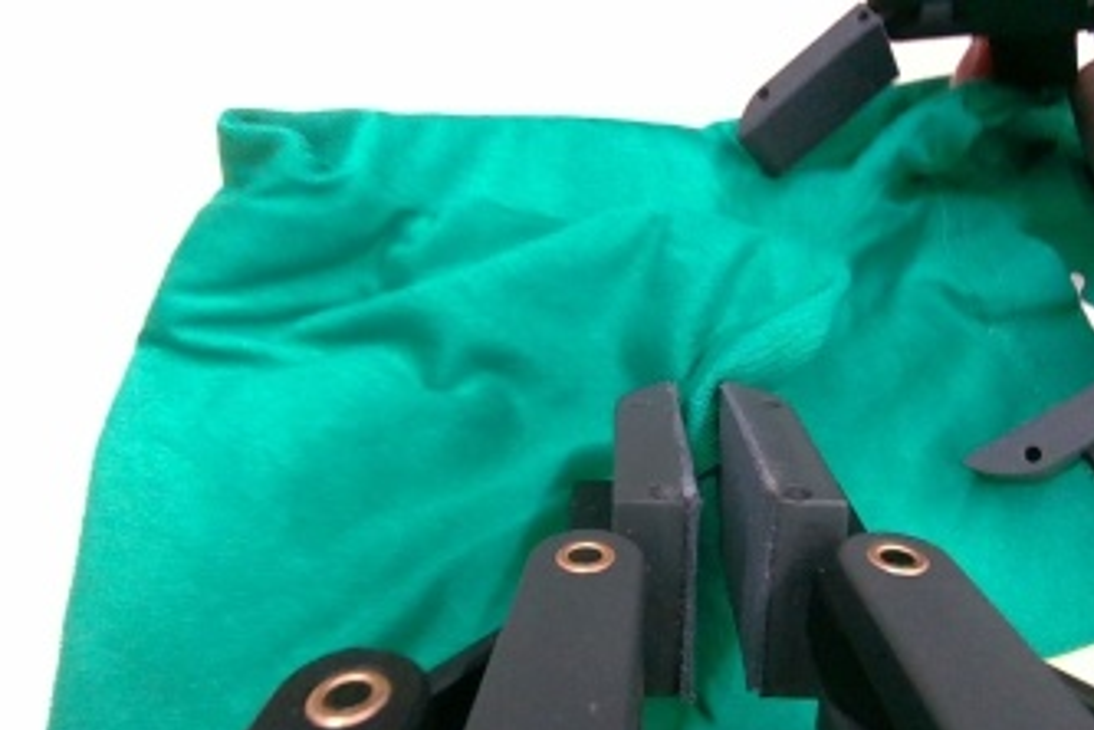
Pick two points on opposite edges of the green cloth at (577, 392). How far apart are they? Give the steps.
Physical span ≈ 17.3 cm
Edges: (98, 467), (1079, 315)
Apparent span = sqrt((1079 - 98)^2 + (467 - 315)^2) = 993 px
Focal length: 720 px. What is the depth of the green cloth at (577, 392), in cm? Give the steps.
Depth = focal length * physical span / apparent span = 720 * 17.3 / 993 = 12.5 cm
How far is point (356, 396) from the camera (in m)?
0.099
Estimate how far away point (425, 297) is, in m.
0.110
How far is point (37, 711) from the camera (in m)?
0.107
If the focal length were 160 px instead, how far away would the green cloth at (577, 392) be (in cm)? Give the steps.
Depth = focal length * physical span / apparent span = 160 * 17.3 / 993 = 2.8 cm
